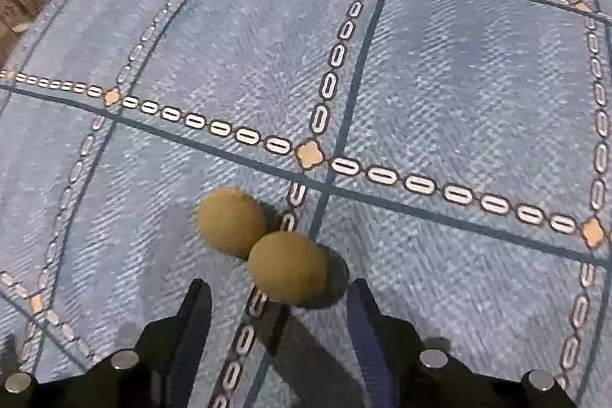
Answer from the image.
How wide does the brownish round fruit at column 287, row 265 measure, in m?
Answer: 0.027 meters.
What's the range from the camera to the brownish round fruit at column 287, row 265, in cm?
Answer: 12.6 centimeters.
